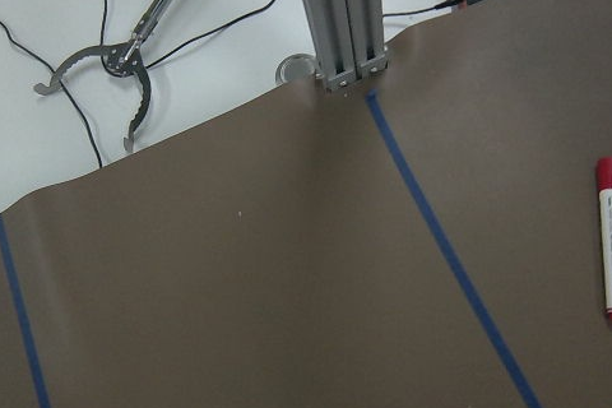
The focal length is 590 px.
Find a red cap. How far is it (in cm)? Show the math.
Position in the image: (607, 165)
Opposite edges: (606, 157), (608, 187)
Apparent size = sqrt((608 - 606)^2 + (187 - 157)^2) = 30 px
Real size ≈ 2.7 cm
Depth = focal length * real size / apparent size = 590 * 2.7 / 30 = 53.1 cm
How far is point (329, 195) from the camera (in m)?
0.563
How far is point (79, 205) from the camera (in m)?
0.605
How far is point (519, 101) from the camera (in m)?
0.559
